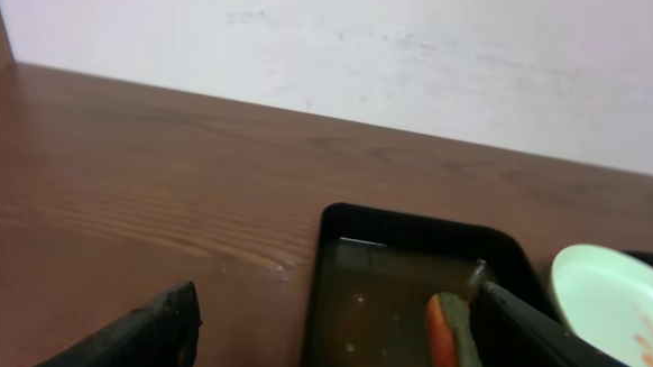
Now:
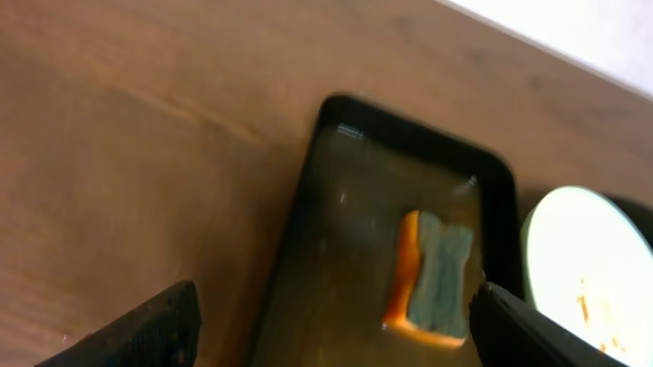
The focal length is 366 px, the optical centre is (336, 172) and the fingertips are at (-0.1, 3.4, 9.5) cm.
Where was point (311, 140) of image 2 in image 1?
[317, 252]
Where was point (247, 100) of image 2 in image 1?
[253, 231]
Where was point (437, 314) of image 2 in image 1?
out of view
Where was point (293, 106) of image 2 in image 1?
[296, 229]
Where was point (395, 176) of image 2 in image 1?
[406, 272]
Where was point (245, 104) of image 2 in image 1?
[251, 235]
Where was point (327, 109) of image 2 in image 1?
[327, 219]
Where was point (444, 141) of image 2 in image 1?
[442, 228]
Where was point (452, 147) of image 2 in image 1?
[451, 232]
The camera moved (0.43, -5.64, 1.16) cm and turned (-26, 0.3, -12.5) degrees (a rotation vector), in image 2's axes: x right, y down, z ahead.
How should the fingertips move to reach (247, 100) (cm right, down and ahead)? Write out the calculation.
In image 1: (253, 231)
Lens distortion: small
Without the rotation = (253, 231) rotated by (26, -0.3, 12.5) degrees = (255, 41)
Shift in y = 41 - 100 = -59 px
Pixels from centre = 41 - 172 = -131 px
Depth = (focal length * move down - pixels from centre * move ahead) / shift = (366 * (-5.64) - (-131) * 1.16) / (-59) = (-2064.24 - (-151.96)) / (-59) = -1912.28 / (-59) = 32.4 cm
Right of the camera = (x - centre x) * depth / focal length = (247 - 336) * 32.4 / 366 = -7.9 cm
Down from the camera = (y - centre y) * depth / focal length = (100 - 172) * 32.4 / 366 = -6.4 cm
Offset = (right, down, depth) - fingertips = (-7.9, -6.4, 32.4) - (-0.1, 3.4, 9.5) = (-7.8, -9.8, 22.9) cm
Would the fingertips close on that exact spot? no
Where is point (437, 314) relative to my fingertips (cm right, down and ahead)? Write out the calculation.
In image 1: out of view, so can't triangulate
Depth by eye ≈ 25.1 cm
Right of the camera = (x - centre x) * depth / focal length = (437 - 336) * 25.1 / 366 = 6.9 cm
Down from the camera = (y - centre y) * depth / focal length = (314 - 172) * 25.1 / 366 = 9.7 cm
Offset = (right, down, depth) - fingertips = (6.9, 9.7, 25.1) - (-0.1, 3.4, 9.5) = (7.0, 6.3, 15.6) cm
Would the fingertips close on that exact spot? no
